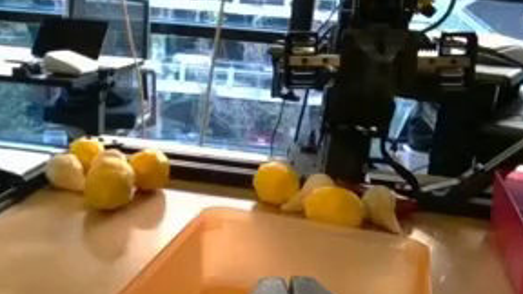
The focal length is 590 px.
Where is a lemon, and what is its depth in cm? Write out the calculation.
Location: (331, 204)
Opposite edges: (305, 201), (361, 210)
Apparent span = sqrt((361 - 305)^2 + (210 - 201)^2) = 57 px
True span: about 6.0 cm
Distance = focal length * true span / apparent span = 590 * 6.0 / 57 = 62.1 cm
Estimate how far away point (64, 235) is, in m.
0.589
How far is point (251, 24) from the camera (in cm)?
331.1
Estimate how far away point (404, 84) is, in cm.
54.9
